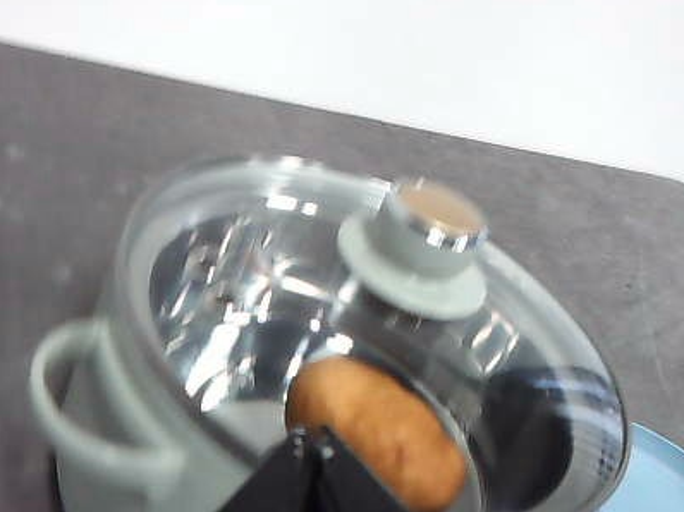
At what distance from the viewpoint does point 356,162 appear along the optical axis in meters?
0.819

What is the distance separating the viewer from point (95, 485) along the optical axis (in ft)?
0.998

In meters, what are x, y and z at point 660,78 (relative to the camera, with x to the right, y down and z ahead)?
(0.422, -0.235, 1.071)

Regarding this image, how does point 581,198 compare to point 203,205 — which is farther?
point 581,198

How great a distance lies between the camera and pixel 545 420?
39.3 cm

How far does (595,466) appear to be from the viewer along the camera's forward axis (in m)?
0.343

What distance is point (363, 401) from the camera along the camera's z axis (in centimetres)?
35.4

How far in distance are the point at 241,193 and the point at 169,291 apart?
7.3 cm

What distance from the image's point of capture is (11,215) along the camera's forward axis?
53.2 cm

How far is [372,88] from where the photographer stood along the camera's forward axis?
92.8 centimetres

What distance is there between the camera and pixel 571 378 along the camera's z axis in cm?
39.5

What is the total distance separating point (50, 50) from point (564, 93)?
2.069ft

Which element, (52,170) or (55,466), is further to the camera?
(52,170)

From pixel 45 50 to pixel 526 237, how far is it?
20.26 inches

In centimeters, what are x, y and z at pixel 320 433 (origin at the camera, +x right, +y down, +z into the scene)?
(-0.4, 3.1, 13.4)

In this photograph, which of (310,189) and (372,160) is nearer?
(310,189)

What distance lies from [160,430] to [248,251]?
6.06 inches

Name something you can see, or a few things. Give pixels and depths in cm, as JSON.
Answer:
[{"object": "orange-brown potato", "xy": [384, 432], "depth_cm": 34.5}]
